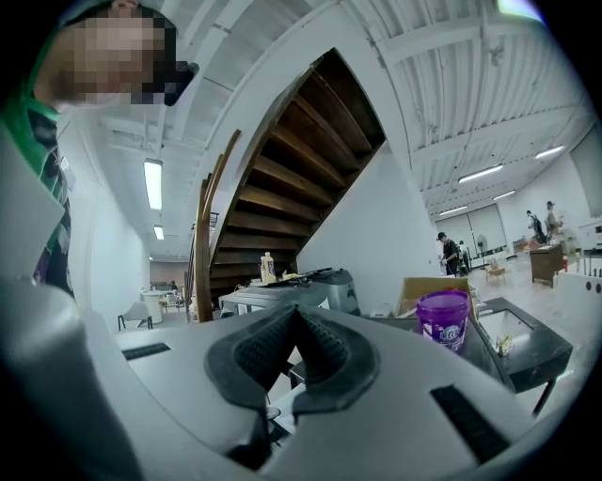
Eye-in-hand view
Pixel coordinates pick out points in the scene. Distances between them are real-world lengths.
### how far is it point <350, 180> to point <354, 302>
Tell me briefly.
Estimated: 1.47 m.

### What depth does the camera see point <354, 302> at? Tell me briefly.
Its depth is about 1.37 m.

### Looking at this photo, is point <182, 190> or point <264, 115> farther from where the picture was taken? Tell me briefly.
The more distant is point <182, 190>.

